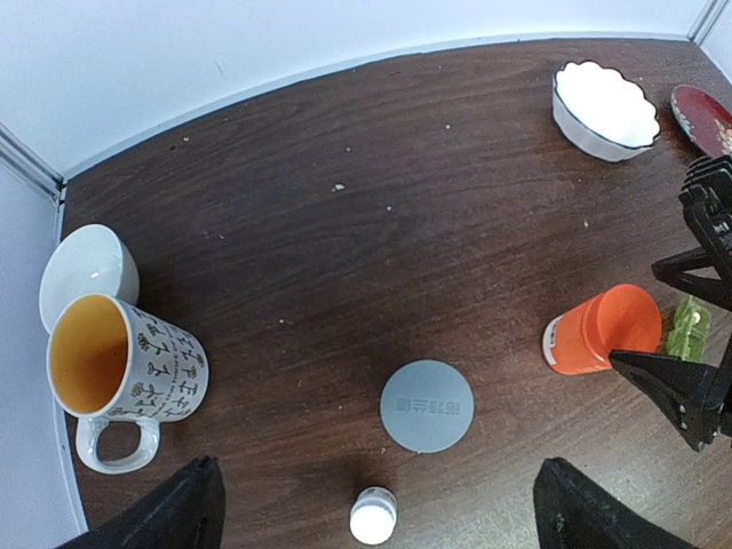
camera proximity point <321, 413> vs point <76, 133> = point <321, 413>
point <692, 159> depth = 37.2 centimeters
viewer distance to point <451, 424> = 19.6 centimeters
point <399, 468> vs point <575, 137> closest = point <399, 468>
